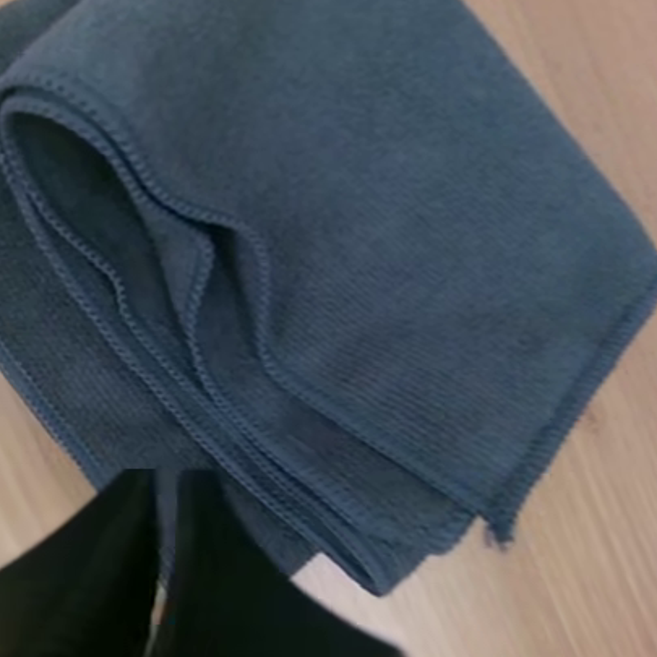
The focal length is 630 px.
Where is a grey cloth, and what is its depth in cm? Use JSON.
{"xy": [257, 218], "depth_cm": 17.6}
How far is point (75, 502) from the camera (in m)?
0.191
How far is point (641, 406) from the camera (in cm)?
23.3
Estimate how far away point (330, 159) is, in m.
0.185
